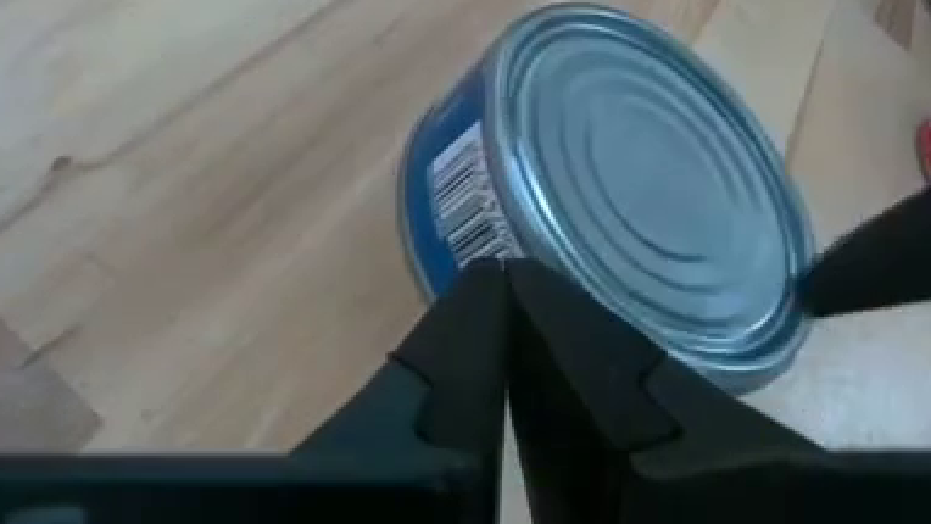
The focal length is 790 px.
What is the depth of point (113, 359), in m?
0.12
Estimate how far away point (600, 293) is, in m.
0.13
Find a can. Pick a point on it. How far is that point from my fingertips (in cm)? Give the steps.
Where the fingertips would meet: pixel (512, 292), depth ~ 11.0 cm
Can: pixel (593, 166), depth ~ 14.6 cm
Ahead = object depth - fingertip depth = 14.6 - 11.0 = 3.6 cm
Right of the fingertips ~ 1.9 cm
Down from the fingertips ~ -1.7 cm
Straight-line distance = sqrt(ahead**2 + right**2 + down**2) = sqrt(3.6**2 + 1.9**2 + (-1.7)**2) = 4.4 cm
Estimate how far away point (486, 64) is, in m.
0.15
